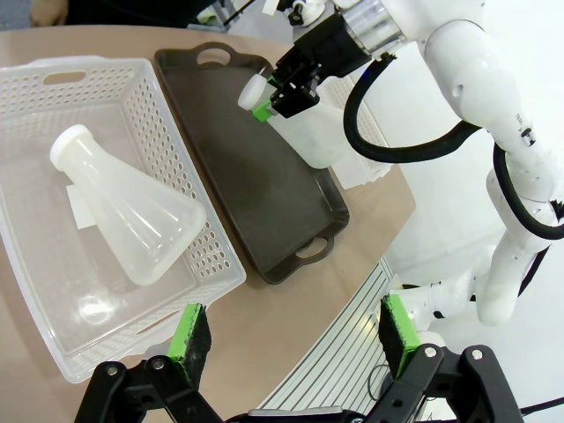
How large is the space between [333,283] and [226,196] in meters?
0.253

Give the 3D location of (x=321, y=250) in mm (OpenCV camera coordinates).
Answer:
(70, 61, 558)

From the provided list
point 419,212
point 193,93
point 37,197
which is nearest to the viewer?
point 37,197

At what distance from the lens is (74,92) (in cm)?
29.5

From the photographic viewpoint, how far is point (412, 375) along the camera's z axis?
0.078 metres

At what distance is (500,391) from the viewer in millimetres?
65

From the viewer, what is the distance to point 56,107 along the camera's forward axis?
292mm

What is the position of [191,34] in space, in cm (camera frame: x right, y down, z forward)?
(-16.9, -33.9, 51.5)

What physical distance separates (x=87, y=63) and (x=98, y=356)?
29.3 centimetres

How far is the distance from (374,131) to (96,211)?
0.708 metres

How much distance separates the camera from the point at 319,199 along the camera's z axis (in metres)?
0.613

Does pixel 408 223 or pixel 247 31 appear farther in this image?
pixel 247 31

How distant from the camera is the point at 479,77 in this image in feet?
0.788

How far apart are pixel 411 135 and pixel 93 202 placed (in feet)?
5.153

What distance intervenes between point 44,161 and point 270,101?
0.279 meters

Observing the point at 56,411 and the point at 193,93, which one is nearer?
the point at 56,411

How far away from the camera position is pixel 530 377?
4.225ft

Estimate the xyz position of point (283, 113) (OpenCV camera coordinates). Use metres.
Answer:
(0.002, -0.127, 0.381)

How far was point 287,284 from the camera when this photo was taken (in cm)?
48.0

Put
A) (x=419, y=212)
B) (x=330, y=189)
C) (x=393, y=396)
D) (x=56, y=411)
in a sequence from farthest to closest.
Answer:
(x=419, y=212), (x=330, y=189), (x=56, y=411), (x=393, y=396)

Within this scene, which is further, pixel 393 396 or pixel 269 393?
pixel 269 393

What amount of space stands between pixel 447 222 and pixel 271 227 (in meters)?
1.399

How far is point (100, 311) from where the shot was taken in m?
0.278
